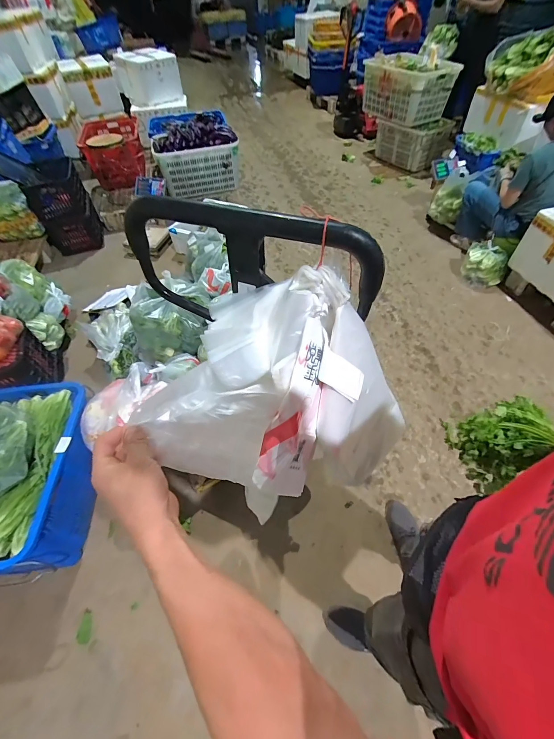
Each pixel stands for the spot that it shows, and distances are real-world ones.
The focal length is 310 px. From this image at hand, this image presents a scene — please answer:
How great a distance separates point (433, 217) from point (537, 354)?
4.222ft

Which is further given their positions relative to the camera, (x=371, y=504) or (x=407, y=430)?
(x=407, y=430)

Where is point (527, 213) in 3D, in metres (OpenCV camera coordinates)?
(1.431, -0.892, 1.796)

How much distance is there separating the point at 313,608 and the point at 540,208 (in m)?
2.310

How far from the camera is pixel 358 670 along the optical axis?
0.968 m

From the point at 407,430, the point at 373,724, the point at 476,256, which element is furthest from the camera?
the point at 476,256

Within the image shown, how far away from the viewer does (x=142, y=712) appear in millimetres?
940

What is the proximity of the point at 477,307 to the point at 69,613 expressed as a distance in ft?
8.130

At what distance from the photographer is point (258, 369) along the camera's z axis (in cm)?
48.9

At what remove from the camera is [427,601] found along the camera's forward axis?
438 mm

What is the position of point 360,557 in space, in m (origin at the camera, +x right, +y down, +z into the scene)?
(0.319, 0.720, 1.206)

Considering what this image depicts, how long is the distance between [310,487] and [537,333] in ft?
5.074

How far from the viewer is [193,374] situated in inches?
19.25

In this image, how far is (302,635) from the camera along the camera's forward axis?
103.4 cm

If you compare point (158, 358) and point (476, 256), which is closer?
point (158, 358)

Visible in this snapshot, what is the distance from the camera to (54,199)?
220.4cm

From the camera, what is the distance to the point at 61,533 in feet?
3.580

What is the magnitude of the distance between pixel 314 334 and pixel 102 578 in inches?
51.04

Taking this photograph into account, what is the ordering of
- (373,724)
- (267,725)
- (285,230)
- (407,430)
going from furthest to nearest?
(407,430)
(373,724)
(285,230)
(267,725)

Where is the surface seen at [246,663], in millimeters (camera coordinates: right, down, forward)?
(-25, 245, 263)

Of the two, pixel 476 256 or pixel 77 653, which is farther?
pixel 476 256

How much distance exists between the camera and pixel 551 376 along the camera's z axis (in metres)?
1.633

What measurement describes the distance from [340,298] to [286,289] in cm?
7.9
